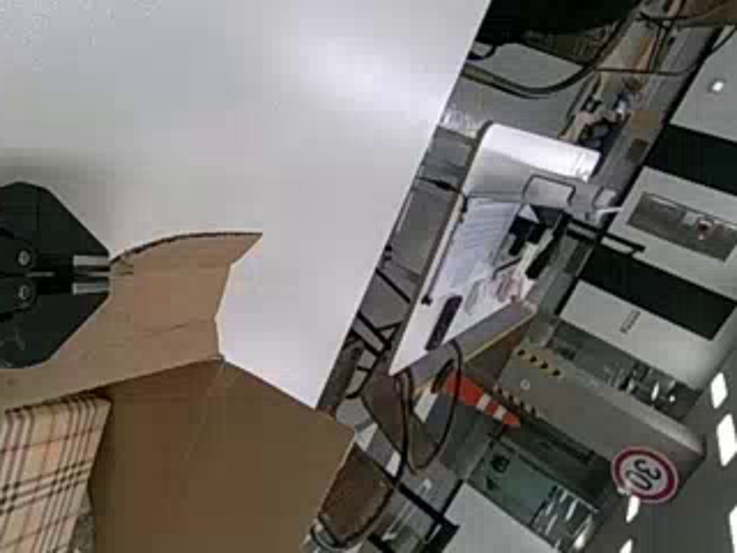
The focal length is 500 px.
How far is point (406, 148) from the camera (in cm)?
48.7
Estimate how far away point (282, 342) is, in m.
0.49
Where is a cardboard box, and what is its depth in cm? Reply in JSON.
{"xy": [222, 455], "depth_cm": 26.3}
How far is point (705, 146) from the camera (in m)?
7.67
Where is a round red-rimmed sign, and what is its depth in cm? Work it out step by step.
Pixel: (646, 473)
Endpoints: (646, 448), (646, 501)
Apparent size = 501 - 448 = 53 px
Physical size ≈ 44.6 cm
Distance from the camera = focal length * physical size / apparent size = 500 * 44.6 / 53 = 420.8 cm
